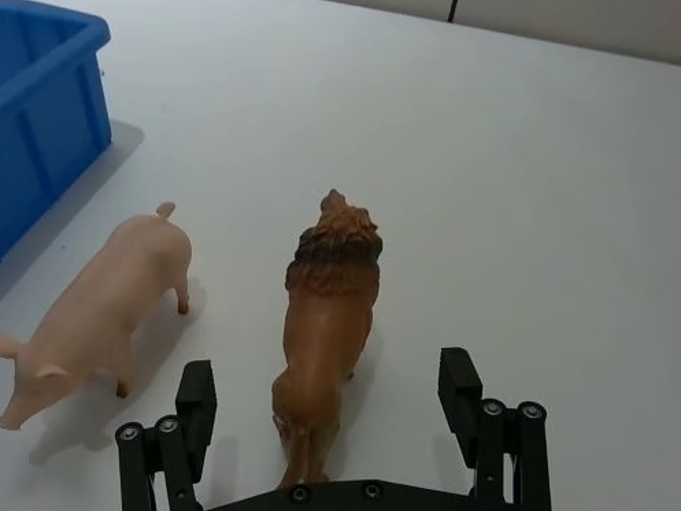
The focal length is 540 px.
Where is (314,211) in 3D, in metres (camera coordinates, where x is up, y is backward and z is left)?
(0.024, -0.292, 0.014)

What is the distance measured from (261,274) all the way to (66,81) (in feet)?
0.44

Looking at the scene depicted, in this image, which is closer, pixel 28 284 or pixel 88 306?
pixel 88 306

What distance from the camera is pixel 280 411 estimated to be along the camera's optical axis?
0.17 m

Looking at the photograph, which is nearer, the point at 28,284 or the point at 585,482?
the point at 585,482

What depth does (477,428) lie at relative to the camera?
5.91 inches

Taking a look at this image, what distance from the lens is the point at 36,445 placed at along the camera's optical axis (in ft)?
0.62

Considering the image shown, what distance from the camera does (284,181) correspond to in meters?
0.31

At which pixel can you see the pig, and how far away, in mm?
(110, 315), 183 mm

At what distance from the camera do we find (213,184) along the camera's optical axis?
29.9 cm

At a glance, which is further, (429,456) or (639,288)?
(639,288)

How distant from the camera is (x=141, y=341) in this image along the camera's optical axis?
0.732 feet

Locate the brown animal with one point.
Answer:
(328, 300)

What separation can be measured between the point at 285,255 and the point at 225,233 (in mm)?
34

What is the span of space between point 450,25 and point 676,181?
229 millimetres

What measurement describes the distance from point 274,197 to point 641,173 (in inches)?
9.08

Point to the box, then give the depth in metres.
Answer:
[0,108], 0.210 metres

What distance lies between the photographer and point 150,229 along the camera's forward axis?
203 mm

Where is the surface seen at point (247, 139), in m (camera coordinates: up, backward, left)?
(0.073, -0.331, 0.058)

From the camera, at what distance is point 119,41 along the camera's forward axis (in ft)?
1.31
